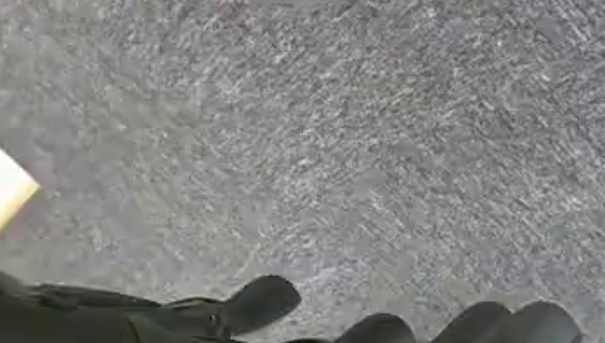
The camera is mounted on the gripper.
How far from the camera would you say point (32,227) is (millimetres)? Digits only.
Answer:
1492
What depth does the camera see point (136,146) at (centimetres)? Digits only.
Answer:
114.3
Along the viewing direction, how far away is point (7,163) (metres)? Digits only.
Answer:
1.389
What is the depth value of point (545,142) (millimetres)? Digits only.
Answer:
779
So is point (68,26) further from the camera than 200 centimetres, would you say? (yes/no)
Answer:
no
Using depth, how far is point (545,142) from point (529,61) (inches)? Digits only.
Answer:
4.0
